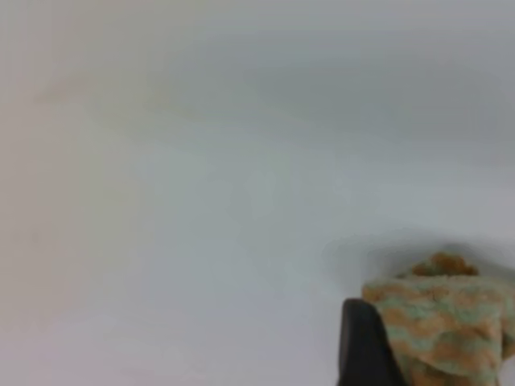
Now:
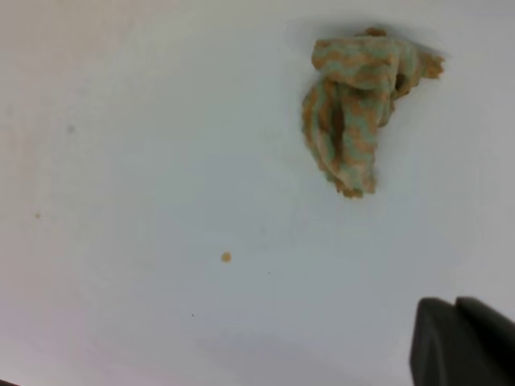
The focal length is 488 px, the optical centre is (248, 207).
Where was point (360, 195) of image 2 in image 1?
out of view
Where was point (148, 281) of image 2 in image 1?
out of view
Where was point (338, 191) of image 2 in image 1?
out of view
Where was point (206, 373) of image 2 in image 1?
out of view
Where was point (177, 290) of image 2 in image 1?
out of view
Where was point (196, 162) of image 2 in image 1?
out of view
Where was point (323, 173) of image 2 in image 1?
out of view
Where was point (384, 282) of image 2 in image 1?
out of view
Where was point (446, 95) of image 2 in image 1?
out of view
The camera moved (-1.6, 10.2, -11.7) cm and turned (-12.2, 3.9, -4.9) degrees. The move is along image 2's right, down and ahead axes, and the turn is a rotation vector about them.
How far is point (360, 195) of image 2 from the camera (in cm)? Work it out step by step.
In image 1: out of view, so can't triangulate
Estimated depth ≈ 39.3 cm
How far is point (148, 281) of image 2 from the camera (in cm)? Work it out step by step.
In image 1: out of view, so can't triangulate
Estimated depth ≈ 39.3 cm
